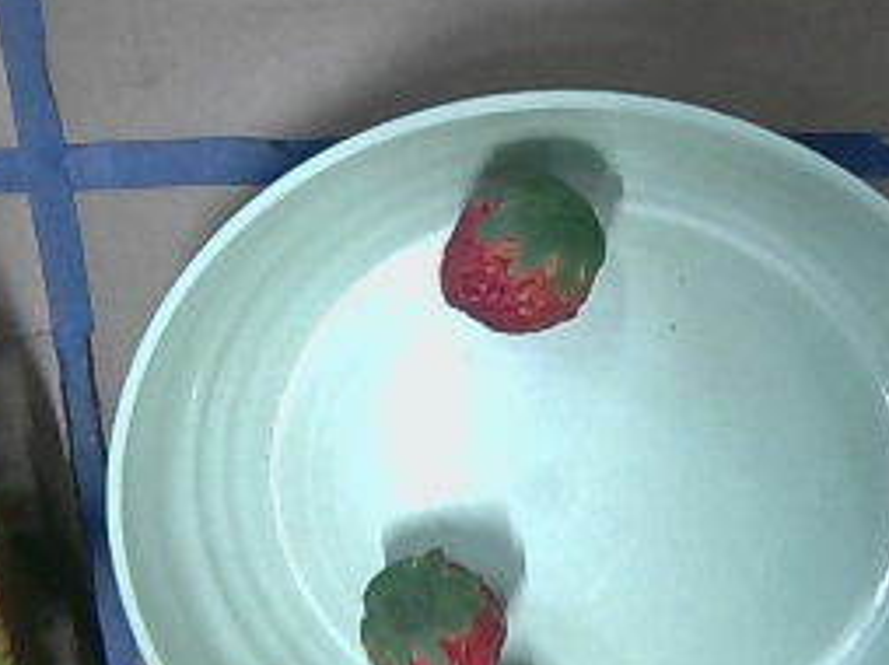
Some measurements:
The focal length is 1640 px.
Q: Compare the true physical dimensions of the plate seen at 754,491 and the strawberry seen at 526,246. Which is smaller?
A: the strawberry
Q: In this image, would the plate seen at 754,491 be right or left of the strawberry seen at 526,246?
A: right
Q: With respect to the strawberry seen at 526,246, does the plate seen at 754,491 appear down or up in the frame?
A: down
